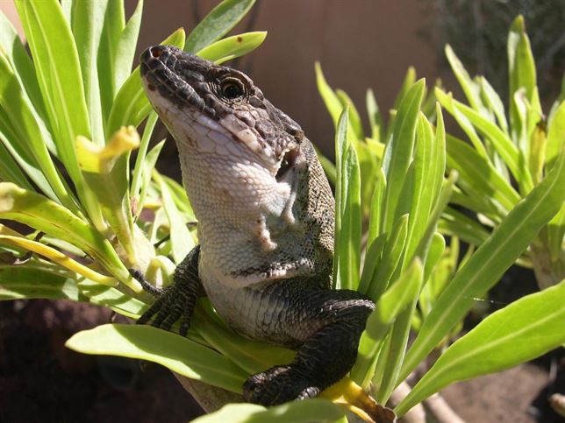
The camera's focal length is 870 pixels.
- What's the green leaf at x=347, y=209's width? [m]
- Maybe 0.007 metres.
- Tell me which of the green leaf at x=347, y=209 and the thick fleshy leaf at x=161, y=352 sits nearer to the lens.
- The thick fleshy leaf sits closer.
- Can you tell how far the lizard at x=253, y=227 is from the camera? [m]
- That's 0.251 metres.
